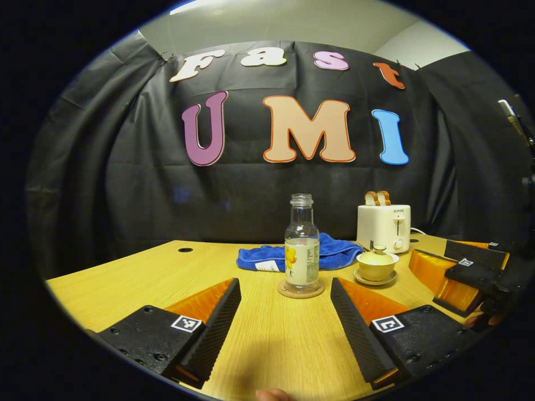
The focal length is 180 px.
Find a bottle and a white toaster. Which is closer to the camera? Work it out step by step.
Bottle: at (300, 233), depth: about 27.5 cm
White toaster: at (384, 220), depth: about 43.0 cm
Compare the depths: 27.5 < 43.0
Answer: bottle
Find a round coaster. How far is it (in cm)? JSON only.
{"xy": [283, 290], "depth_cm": 29.6}
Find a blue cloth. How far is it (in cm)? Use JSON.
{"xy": [340, 251], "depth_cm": 43.2}
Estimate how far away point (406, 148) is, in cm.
60.7
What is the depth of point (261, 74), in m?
0.60
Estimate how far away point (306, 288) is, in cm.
27.9
